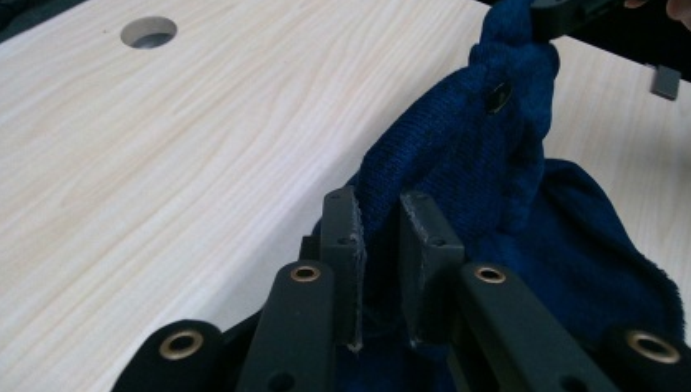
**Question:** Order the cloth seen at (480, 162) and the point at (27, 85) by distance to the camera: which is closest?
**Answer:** cloth seen at (480, 162)

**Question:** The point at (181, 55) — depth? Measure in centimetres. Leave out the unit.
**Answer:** 31.5

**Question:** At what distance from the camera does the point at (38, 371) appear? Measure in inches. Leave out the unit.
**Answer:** 7.2

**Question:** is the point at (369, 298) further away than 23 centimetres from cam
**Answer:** nope

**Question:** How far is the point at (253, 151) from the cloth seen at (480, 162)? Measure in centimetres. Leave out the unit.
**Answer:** 16.7

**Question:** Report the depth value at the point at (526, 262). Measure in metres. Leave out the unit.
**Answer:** 0.213

